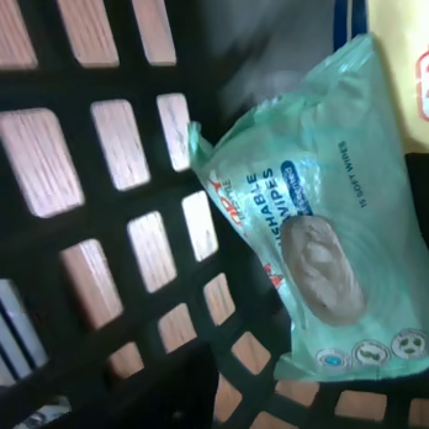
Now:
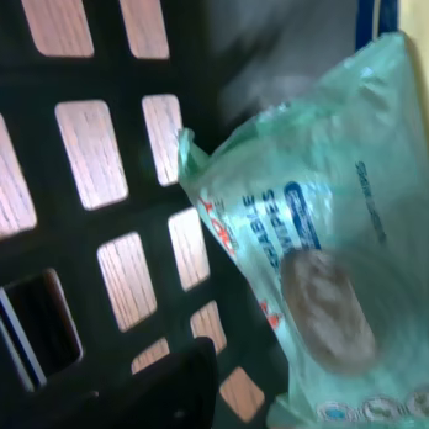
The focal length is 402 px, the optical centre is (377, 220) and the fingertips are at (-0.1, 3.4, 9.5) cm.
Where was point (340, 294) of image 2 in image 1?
[330, 255]
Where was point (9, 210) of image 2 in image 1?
[58, 190]
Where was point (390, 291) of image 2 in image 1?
[372, 249]
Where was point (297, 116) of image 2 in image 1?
[288, 106]
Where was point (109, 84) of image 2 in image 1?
[129, 86]
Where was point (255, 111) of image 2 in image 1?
[252, 105]
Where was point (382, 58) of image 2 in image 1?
[356, 56]
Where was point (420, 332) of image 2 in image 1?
[400, 283]
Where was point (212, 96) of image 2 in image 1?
[213, 94]
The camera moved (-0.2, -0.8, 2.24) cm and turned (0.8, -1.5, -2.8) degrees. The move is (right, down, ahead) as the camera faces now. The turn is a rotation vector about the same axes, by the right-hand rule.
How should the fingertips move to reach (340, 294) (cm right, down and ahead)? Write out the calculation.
Same point in image 1: (330, 255)
Lens distortion: small
With the camera's turn undone = (330, 255) rotated by (-0.8, 1.5, 2.8) degrees = (339, 258)
Shift in y = 258 − 294 = -36 px
Pixels from centre = 258 − 220 = 38 px
Depth = (focal length × move down − pixels from centre × move ahead) ÷ shift = (402 × (-0.8) − 38 × 2.24) ÷ (-36) = (-321.6 − 85.12) ÷ (-36) = -406.72 ÷ (-36) = 11.3 cm
Right of the camera = (x − centre x) × depth ÷ focal length = (340 − 377) × 11.3 ÷ 402 = -1.0 cm
Down from the camera = (y − centre y) × depth ÷ focal length = (294 − 220) × 11.3 ÷ 402 = 2.1 cm
Offset = (right, down, depth) − fingertips = (-1.0, 2.1, 11.3) − (-0.1, 3.4, 9.5) = (-0.9, -1.3, 1.8) cm
Between the fingers? no
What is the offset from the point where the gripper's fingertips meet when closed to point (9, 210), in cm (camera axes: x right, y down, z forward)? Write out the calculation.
Same point in image 1: (58, 190)
Lens distortion: small
With the camera's turn undone = (58, 190) rotated by (-0.8, 1.5, 2.8) degrees = (77, 181)
Shift in x = 77 − 9 = 68 px
Pixels from centre = 77 − 377 = -300 px
Depth = (focal length × move right − pixels from centre × move ahead) ÷ shift = (402 × (-0.2) − (-300) × 2.24) ÷ 68 = (-80.4 − (-672)) ÷ 68 = 591.6 ÷ 68 = 8.7 cm
Right of the camera = (x − centre x) × depth ÷ focal length = (9 − 377) × 8.7 ÷ 402 = -8.0 cm
Down from the camera = (y − centre y) × depth ÷ focal length = (210 − 220) × 8.7 ÷ 402 = -0.2 cm
Offset = (right, down, depth) − fingertips = (-8.0, -0.2, 8.7) − (-0.1, 3.4, 9.5) = (-7.9, -3.6, -0.8) cm
Between the fingers? no
